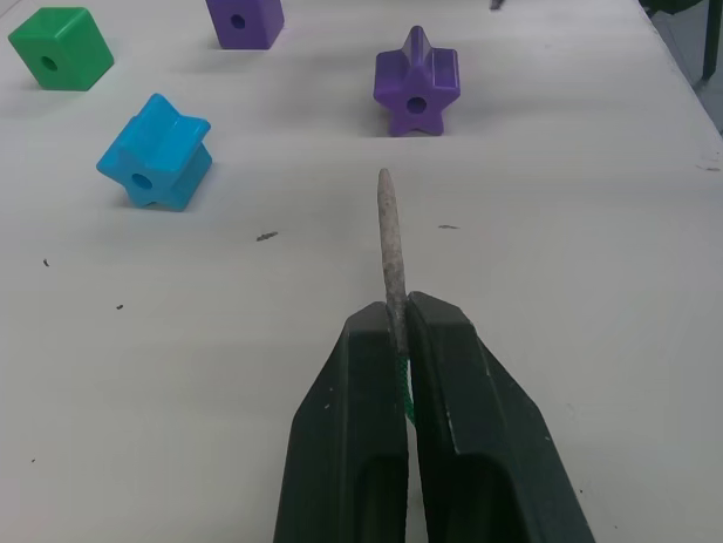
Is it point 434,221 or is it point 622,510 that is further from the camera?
point 434,221

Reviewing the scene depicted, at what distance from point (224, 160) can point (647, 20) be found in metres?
0.207

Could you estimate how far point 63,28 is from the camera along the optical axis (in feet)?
0.647

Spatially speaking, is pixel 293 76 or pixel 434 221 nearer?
pixel 434 221

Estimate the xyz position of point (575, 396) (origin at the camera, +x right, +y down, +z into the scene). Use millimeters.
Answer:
(50, 29, 107)

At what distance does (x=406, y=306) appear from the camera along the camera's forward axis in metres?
0.094

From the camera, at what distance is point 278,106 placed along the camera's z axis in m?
0.194

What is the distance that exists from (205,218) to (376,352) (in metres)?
0.105

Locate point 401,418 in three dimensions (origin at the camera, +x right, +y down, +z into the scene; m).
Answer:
(0.005, 0.020, 0.063)

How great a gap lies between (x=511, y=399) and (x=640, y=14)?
0.237 metres

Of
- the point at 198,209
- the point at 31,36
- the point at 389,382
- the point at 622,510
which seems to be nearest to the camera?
the point at 389,382

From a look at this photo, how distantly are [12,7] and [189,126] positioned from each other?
23.2 centimetres

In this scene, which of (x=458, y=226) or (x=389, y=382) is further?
(x=458, y=226)

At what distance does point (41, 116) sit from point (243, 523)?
20.7 cm

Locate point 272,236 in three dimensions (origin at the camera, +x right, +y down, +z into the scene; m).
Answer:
(-0.029, -0.011, 0.148)

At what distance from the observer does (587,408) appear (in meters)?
0.105

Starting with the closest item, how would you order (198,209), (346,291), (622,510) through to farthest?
(622,510) → (346,291) → (198,209)

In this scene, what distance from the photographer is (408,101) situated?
168 mm

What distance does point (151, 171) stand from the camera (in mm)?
142

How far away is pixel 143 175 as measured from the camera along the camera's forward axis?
0.143m

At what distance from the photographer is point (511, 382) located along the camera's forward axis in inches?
2.71

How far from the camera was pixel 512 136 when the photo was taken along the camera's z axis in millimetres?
169

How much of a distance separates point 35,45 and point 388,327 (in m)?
0.219
